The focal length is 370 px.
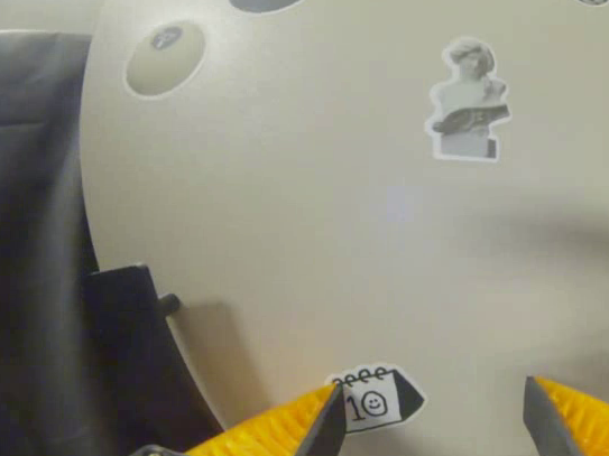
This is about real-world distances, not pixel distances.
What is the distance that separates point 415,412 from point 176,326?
116mm

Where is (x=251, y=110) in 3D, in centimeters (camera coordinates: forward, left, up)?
(14.5, 2.5, 5.4)

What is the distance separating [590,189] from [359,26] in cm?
13.9

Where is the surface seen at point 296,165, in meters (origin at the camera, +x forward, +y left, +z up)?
(0.144, 0.004, 0.028)

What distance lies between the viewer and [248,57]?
0.144m

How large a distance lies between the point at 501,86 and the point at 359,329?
13.6 cm

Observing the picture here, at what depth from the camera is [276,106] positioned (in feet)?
0.472

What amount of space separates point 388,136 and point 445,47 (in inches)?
2.20

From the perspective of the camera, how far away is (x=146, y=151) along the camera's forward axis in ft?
0.493

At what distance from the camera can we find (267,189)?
0.146 meters

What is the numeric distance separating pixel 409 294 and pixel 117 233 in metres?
0.134

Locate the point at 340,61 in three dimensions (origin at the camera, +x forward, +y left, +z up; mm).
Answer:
(141, -10, 80)

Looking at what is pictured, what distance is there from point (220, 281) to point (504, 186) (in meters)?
0.127

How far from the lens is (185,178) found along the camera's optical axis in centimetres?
14.9

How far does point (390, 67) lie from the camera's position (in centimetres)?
13.9

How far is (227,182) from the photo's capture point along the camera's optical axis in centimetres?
14.7

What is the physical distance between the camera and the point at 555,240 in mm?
134

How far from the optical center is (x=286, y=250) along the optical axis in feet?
0.479
